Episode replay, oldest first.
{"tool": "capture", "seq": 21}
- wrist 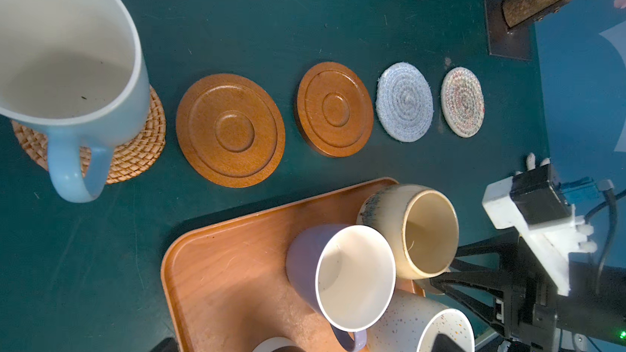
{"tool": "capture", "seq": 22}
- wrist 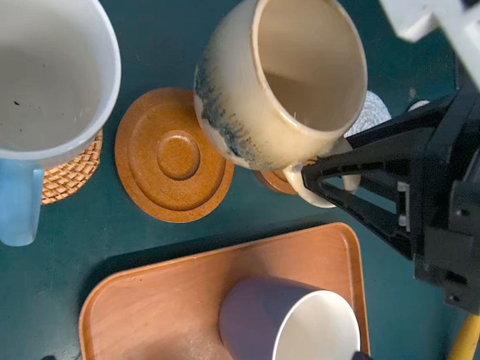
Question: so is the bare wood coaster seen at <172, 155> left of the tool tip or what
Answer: yep

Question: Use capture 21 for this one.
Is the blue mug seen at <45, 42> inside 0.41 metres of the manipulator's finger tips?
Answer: yep

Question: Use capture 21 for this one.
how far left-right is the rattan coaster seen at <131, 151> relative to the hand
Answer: left: 0.155 metres

